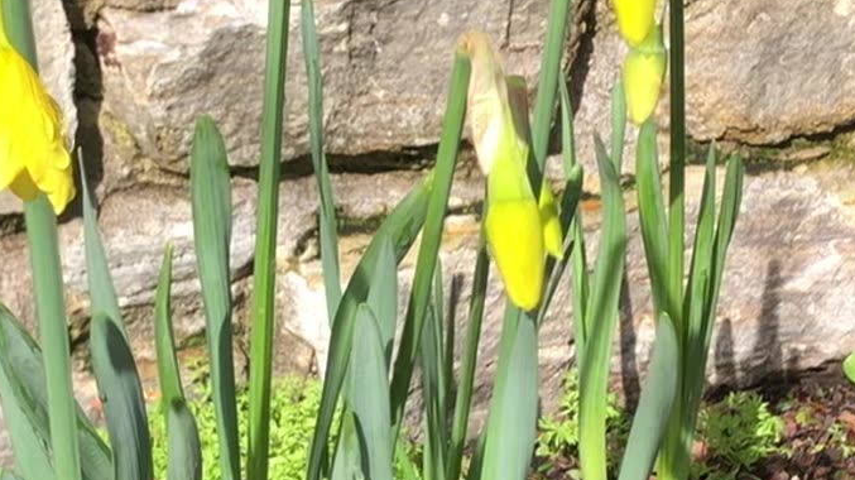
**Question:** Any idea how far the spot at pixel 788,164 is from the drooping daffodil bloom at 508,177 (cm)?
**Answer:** 53.7 centimetres.

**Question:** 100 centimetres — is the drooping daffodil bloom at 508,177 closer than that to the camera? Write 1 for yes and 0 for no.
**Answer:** 1

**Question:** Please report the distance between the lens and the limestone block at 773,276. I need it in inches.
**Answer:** 47.6 inches.

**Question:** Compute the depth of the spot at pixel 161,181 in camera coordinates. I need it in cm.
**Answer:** 110.6 centimetres.

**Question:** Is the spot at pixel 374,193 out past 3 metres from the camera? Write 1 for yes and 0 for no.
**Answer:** 0

